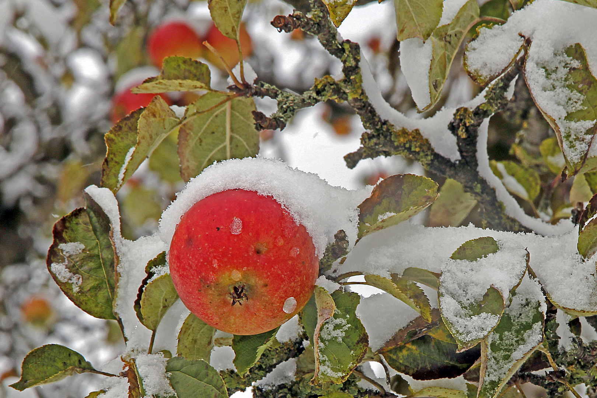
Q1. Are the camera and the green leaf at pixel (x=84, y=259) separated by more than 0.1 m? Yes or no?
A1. Yes

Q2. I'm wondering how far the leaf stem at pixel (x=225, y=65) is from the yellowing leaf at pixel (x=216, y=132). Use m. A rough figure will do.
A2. Just about 0.04 m.

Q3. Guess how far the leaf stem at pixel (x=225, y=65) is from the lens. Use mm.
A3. It's about 318 mm away.

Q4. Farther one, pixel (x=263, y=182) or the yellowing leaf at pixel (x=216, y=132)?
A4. The yellowing leaf at pixel (x=216, y=132), it's more distant.

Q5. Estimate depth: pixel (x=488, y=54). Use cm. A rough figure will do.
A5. 28 cm from the camera.

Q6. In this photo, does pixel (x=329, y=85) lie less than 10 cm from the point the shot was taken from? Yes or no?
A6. No

